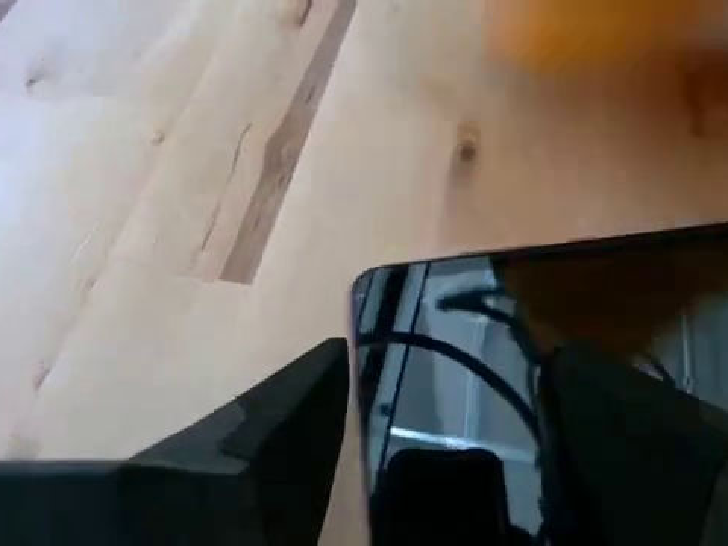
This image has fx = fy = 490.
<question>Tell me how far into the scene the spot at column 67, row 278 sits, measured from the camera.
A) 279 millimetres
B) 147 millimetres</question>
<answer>B)</answer>
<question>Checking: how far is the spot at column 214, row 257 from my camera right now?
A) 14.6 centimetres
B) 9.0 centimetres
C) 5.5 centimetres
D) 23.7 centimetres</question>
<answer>A)</answer>
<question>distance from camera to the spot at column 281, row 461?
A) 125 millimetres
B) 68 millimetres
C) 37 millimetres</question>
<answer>B)</answer>
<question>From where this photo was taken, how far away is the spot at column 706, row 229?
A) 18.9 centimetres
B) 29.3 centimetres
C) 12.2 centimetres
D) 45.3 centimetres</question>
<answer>C)</answer>
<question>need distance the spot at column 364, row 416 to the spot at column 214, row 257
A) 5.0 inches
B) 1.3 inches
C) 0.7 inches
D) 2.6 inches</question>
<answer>D)</answer>
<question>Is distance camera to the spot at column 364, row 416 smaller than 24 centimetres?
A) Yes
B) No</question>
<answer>A)</answer>
